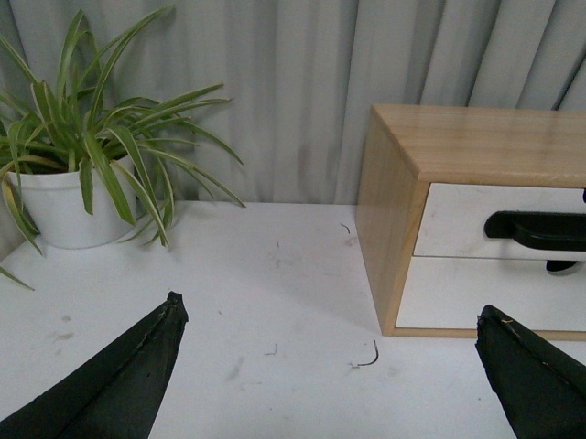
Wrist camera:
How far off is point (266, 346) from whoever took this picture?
41.2 cm.
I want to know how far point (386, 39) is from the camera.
53.0 cm.
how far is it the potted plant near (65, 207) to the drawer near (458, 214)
49.7 cm.
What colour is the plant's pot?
The pot is white.
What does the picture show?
A gripper's two black fingers reach over a white surface with a leafy potted plant on the left and a wooden cabinet with white fronts on the right, before a grey curtain.
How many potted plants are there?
There is one potted plant.
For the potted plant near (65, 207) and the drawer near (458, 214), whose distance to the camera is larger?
The potted plant.
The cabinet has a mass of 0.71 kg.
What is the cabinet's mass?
0.71 kg
